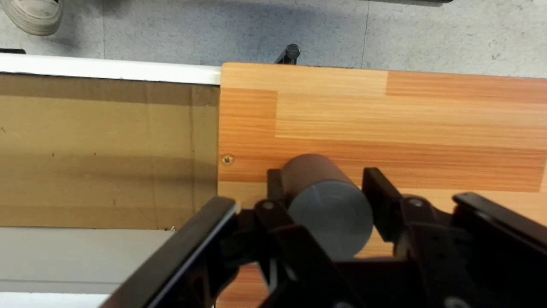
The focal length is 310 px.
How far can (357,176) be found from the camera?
214 mm

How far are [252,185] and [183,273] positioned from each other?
4.93 inches

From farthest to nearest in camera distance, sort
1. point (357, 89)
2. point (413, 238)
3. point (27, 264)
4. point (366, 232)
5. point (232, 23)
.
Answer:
point (232, 23)
point (27, 264)
point (357, 89)
point (366, 232)
point (413, 238)

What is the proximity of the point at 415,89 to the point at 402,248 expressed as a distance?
0.13 metres

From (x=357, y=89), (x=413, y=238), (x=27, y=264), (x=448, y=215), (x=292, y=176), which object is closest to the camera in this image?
(x=413, y=238)

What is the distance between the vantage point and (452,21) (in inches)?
29.61

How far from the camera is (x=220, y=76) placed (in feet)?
0.65

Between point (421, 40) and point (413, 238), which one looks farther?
point (421, 40)

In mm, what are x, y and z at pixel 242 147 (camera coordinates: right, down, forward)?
(-20, -5, 206)

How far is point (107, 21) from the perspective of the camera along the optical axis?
719 millimetres

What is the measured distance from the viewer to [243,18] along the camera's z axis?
0.73 m

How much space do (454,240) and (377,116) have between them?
0.11 m

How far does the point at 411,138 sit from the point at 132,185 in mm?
253

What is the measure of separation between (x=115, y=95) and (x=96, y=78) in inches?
2.82

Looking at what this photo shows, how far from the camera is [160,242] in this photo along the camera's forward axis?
0.981 ft

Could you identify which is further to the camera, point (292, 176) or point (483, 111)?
point (483, 111)

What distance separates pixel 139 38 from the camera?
0.73 meters

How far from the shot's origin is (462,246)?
0.377 feet

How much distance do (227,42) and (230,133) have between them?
1.958 feet

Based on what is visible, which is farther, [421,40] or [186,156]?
[421,40]

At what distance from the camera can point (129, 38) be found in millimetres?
728

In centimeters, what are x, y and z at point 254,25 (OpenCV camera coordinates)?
(-4.3, -30.2, 73.5)

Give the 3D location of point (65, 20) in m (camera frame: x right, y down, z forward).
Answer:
(-0.473, -0.305, 0.715)
